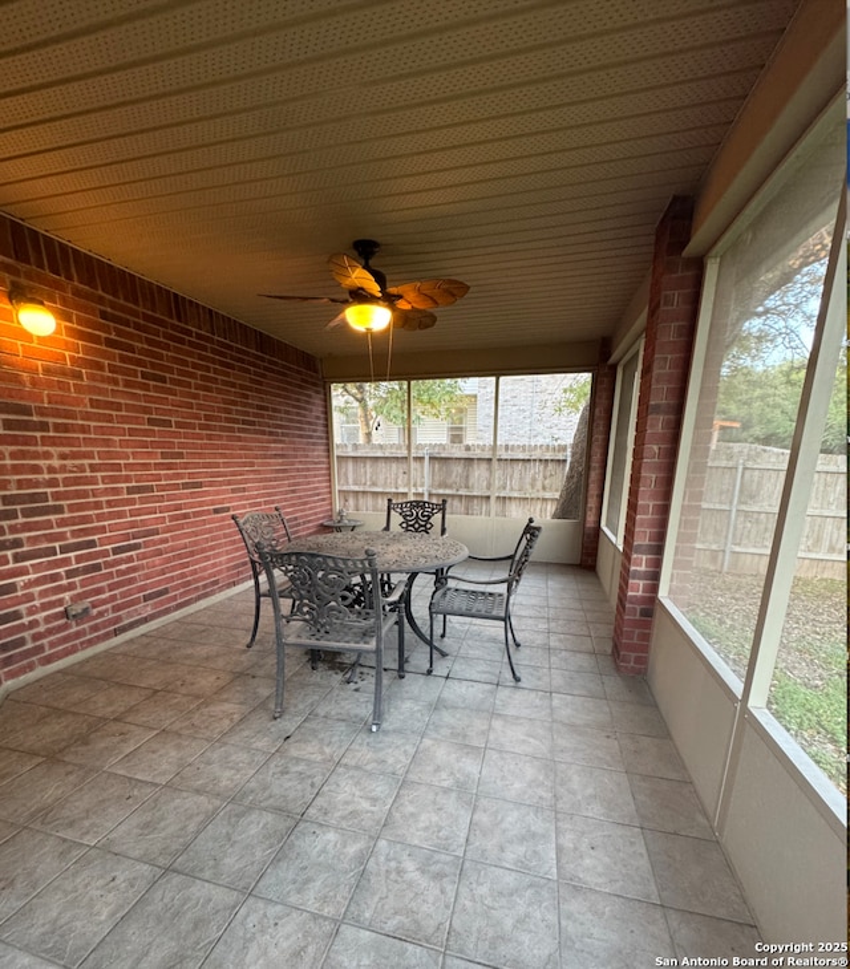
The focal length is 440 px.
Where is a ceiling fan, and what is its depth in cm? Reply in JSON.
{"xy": [380, 295], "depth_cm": 260.0}
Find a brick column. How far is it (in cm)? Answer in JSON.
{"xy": [658, 432], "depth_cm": 256.4}
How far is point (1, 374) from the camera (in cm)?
256.6
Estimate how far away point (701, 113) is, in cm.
182.8
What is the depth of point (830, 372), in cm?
152.7
